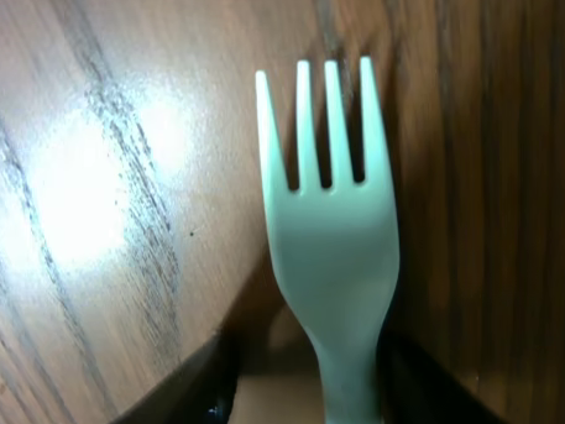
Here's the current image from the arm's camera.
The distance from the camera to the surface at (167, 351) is 0.097 m.
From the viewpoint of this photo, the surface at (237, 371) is 0.098 m away.
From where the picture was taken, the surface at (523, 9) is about 0.067 m away.
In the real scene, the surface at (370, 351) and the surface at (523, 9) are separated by 0.071 m, point to point.
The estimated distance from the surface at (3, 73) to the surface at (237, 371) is 0.079 m.
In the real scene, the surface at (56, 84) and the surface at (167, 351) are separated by 0.062 m, point to point.
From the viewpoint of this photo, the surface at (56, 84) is 0.075 m away.
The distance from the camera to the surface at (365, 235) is 0.077 m.
